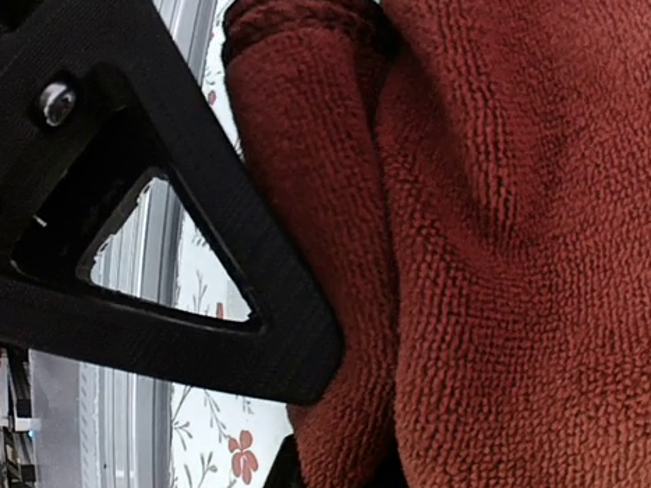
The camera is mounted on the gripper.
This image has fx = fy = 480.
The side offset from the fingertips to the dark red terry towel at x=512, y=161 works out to 1.0 inches to the right.
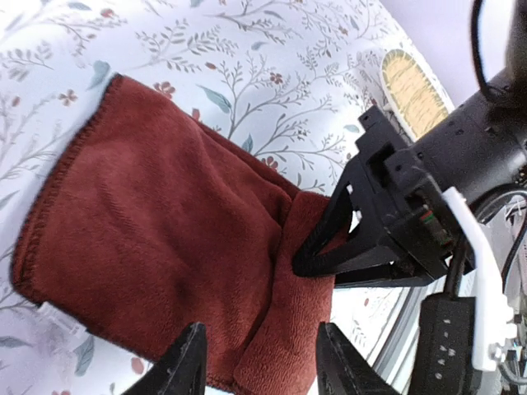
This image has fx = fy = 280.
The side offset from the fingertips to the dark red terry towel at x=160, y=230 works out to 2.3 inches to the left.
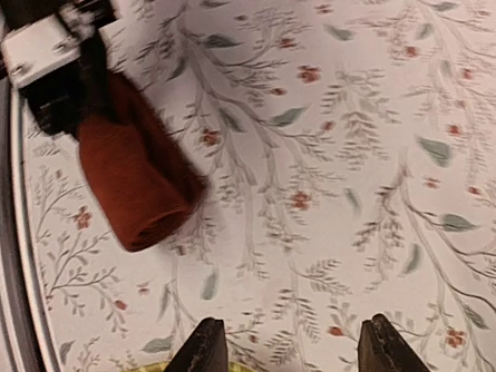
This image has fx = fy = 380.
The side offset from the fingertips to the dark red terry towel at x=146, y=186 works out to 3.8 inches to the left.
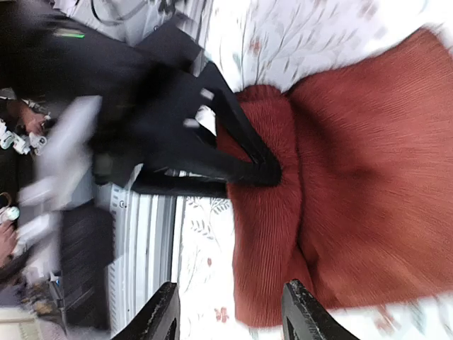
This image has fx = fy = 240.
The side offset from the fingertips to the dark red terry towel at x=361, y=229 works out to 2.9 inches to the right.
